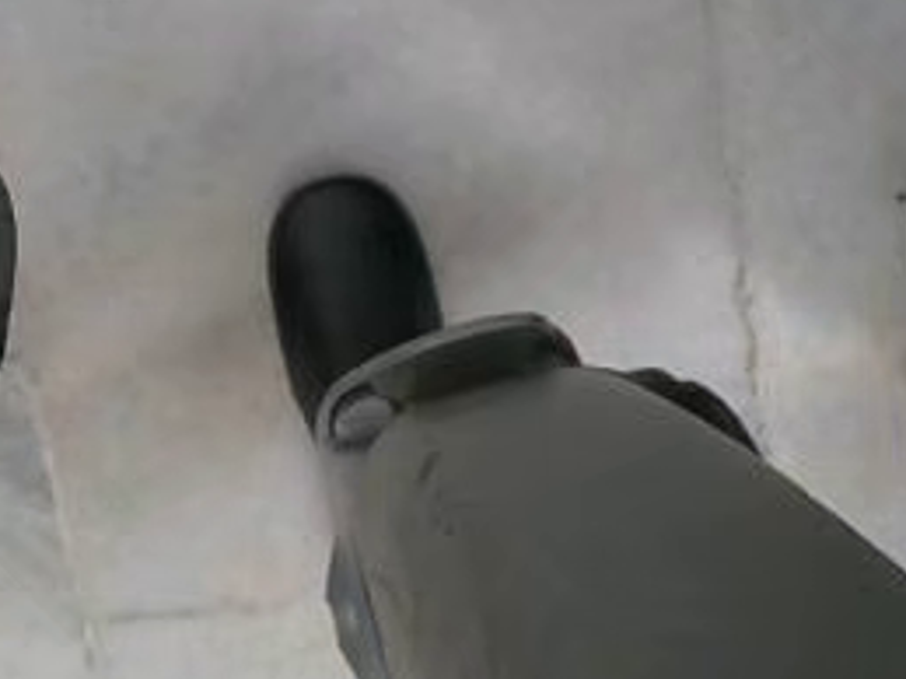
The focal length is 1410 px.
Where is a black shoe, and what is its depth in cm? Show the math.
Position in the image: (348, 264)
Edges: (279, 312), (431, 274)
Apparent size = √((431 − 279)² + (312 − 274)²) = 157 px
Actual size ≈ 6.5 cm
Depth = focal length × actual size ÷ apparent size = 1410 × 6.5 ÷ 157 = 58.4 cm
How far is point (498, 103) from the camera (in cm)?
59.7
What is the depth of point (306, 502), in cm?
60.5
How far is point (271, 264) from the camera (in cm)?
59.3
